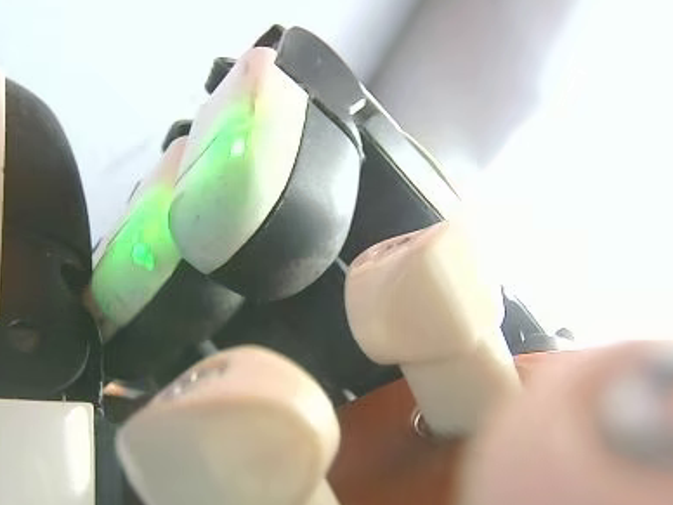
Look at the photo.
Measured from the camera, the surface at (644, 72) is 33.6 cm away.
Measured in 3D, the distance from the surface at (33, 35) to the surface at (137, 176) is 13.5 cm.
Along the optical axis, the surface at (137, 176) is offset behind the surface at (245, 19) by 5.3 cm.
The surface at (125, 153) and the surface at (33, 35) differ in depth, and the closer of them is the surface at (33, 35).
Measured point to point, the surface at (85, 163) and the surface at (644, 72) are 32.0 cm apart.
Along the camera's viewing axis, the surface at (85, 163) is 33.8 cm out.
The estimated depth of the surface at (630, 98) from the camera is 34.7 cm.
